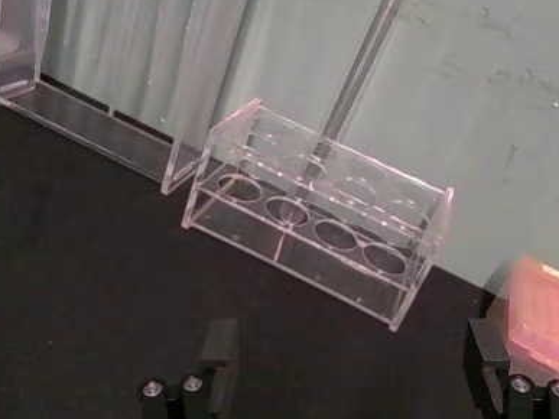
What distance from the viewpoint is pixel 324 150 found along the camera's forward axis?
1.350ft

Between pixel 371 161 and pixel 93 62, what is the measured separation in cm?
23.8

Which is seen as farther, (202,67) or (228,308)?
(202,67)

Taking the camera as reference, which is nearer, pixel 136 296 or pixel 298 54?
pixel 136 296

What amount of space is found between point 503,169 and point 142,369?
26.0cm

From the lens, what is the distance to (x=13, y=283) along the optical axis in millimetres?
307

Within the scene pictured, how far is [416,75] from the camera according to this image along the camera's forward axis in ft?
1.23

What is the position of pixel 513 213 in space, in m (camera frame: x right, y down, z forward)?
(0.166, 0.003, 0.392)

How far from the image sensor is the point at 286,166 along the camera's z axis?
1.370 feet

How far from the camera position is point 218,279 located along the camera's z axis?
349 millimetres

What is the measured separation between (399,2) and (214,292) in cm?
21.7

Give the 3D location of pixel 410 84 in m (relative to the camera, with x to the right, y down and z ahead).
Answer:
(0.090, -0.085, 0.378)

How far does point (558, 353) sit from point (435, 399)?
0.07 m

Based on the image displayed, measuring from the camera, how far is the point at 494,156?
37.9cm

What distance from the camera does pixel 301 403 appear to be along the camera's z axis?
0.30m

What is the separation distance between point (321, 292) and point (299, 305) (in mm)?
20

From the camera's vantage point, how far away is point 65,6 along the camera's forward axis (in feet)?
1.44

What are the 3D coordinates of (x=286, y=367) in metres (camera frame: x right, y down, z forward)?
(0.005, 0.085, 0.316)

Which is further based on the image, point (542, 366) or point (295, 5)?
point (295, 5)

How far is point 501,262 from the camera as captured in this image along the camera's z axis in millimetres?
412

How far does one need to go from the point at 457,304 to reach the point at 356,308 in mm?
81
